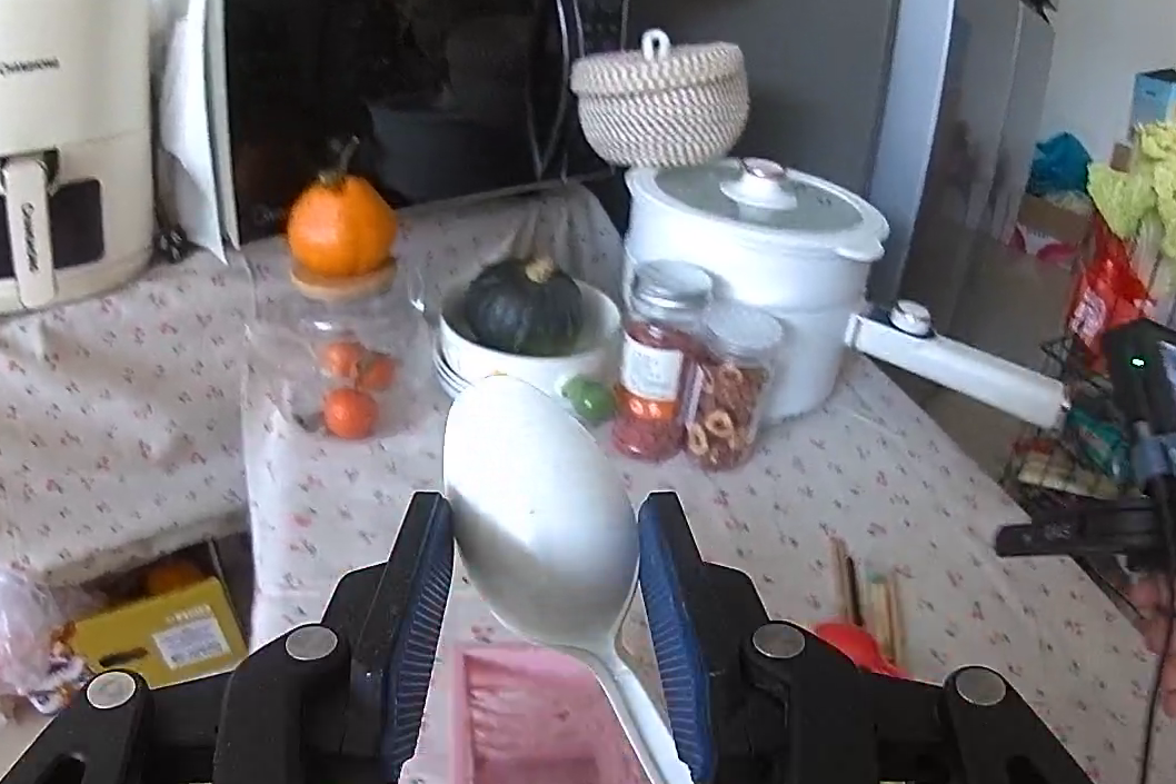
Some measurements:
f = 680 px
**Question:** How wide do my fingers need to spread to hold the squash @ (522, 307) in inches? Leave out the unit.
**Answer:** 3.9

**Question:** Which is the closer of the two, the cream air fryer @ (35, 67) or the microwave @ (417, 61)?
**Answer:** cream air fryer

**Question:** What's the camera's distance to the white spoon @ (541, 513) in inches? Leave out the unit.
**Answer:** 4.5

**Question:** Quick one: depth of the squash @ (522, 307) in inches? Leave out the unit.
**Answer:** 21.5

